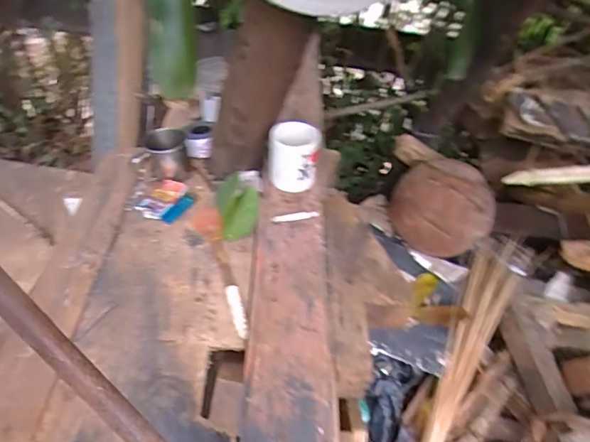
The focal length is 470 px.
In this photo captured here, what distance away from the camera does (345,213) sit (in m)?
0.79

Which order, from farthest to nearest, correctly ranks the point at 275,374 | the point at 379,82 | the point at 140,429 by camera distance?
the point at 379,82 > the point at 275,374 > the point at 140,429

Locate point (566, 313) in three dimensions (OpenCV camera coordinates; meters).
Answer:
(0.598, 0.204, 1.025)

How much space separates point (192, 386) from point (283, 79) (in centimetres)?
44.1

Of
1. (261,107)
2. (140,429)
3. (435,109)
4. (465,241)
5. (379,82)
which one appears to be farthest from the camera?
(379,82)

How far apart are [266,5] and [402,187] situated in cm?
60.4

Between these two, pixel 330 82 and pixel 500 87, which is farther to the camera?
pixel 330 82

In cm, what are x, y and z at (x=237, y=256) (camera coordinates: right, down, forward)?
(-9.5, 5.9, 76.6)

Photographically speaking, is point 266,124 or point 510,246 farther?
point 510,246

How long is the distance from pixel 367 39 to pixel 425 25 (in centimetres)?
35.2

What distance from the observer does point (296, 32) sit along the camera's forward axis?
59.9 cm

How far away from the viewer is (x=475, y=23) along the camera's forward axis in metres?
0.88

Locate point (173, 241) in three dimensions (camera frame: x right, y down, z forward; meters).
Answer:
(-0.204, 0.035, 0.785)

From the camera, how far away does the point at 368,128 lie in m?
1.64

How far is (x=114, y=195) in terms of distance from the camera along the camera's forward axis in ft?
2.78

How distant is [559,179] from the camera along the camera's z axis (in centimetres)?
94.0

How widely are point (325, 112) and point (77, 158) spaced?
44.78 inches

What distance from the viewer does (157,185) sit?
0.89 m

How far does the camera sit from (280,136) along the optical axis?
809mm

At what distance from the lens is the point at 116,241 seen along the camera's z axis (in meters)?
0.78

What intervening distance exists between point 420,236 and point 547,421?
43.6cm

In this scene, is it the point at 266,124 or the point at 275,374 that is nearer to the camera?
the point at 275,374

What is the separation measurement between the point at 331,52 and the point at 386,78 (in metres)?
0.22
